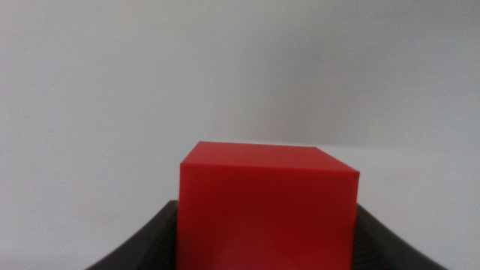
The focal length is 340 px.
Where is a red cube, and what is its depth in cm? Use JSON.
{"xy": [267, 201], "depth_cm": 9.5}
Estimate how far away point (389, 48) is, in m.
0.191
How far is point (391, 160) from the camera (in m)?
0.196
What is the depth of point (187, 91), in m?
0.192
